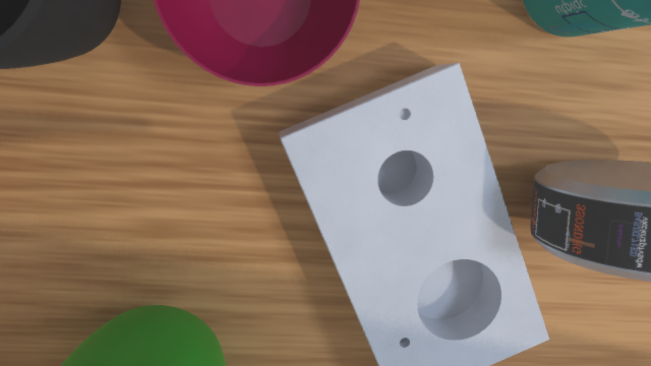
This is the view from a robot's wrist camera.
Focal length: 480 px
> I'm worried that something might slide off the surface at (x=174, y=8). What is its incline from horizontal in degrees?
65
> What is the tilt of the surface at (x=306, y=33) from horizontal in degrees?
44
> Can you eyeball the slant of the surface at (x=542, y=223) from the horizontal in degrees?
87
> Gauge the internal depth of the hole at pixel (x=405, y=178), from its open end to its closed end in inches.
1.0
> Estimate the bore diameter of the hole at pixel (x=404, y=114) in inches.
0.2
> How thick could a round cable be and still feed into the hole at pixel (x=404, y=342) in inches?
0.2
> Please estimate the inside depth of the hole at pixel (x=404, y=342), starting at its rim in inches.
0.2
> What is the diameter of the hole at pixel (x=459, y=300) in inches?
1.6
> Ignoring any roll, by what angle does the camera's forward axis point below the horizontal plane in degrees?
77
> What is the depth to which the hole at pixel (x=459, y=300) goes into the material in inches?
0.8
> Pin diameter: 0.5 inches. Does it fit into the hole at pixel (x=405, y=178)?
yep
